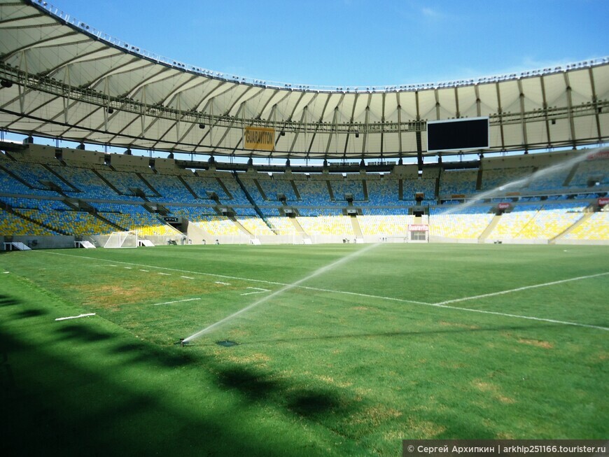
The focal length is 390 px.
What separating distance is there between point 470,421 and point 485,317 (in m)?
4.37

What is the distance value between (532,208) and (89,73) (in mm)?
53353

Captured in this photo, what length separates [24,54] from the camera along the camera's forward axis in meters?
31.0

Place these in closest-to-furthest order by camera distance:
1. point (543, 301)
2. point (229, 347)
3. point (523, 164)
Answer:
point (229, 347) → point (543, 301) → point (523, 164)

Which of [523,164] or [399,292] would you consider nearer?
[399,292]

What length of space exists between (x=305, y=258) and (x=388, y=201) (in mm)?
40280

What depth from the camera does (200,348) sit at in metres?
5.13

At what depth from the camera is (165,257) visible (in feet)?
77.8

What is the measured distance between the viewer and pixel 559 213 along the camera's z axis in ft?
155

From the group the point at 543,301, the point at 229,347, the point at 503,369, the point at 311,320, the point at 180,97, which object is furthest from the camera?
the point at 180,97

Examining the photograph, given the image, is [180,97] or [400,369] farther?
[180,97]

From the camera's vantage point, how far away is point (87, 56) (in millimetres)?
33875

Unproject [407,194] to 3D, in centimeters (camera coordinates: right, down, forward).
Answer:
(1634, -532, 6109)

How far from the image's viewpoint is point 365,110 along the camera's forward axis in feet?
177

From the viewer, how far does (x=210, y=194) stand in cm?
5844

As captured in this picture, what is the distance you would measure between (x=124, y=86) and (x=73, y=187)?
50.8ft

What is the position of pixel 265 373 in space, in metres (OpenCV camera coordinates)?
(-0.43, 1.59, 4.24)

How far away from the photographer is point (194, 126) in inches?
2071

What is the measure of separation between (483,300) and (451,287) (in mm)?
1961

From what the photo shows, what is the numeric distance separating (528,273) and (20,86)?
4247 cm

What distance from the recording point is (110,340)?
218 inches

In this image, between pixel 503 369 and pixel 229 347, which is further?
pixel 229 347

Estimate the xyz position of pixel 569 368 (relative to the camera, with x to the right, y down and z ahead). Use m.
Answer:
(2.97, 1.57, 4.33)
